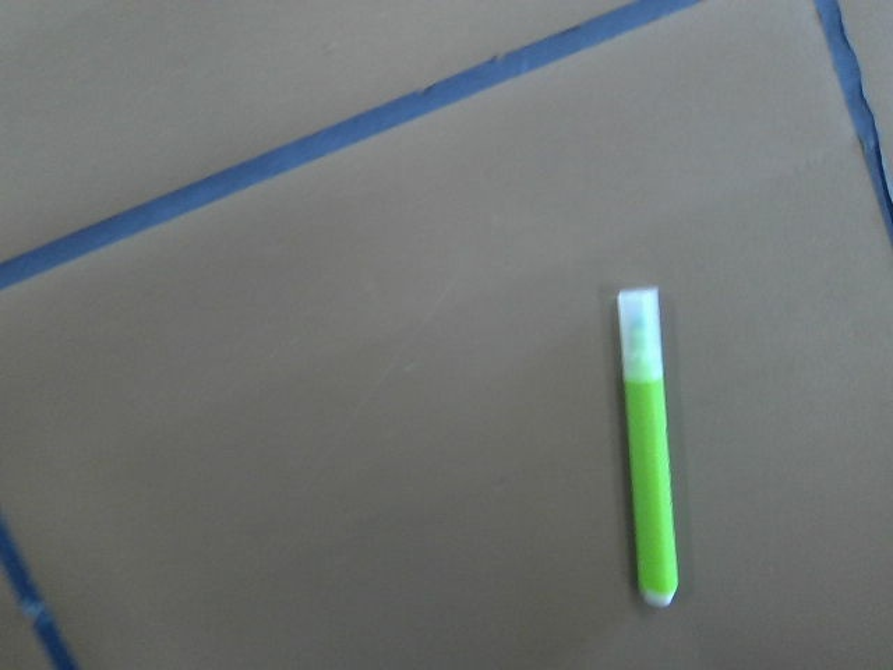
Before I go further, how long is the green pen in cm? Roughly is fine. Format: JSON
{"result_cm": 13}

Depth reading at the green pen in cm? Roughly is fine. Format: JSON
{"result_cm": 26}

